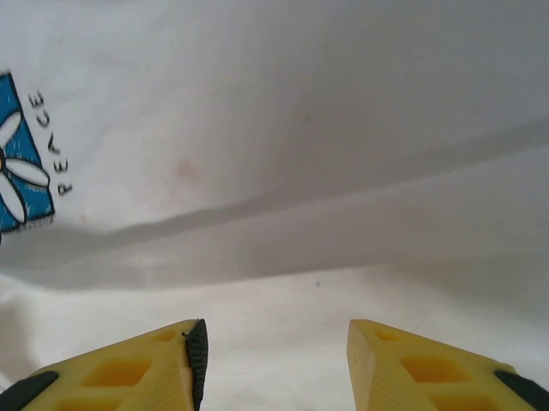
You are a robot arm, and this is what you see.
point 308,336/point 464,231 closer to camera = point 464,231
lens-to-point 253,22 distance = 4.6 in
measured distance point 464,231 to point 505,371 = 1.9 in
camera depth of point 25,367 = 7.5 in
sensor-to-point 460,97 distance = 3.9 in
